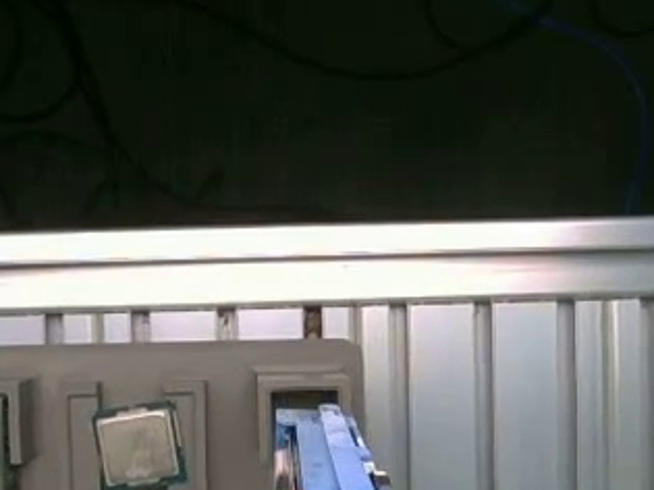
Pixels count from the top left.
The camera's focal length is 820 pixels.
**In this image, is the small chip located at column 140, row 453 narrower than 2 cm? Reply YES or NO.**
NO

**Camera distance of the small chip located at column 140, row 453 in cm? No need to be exact. Tell me briefly.**
36 cm from the camera.

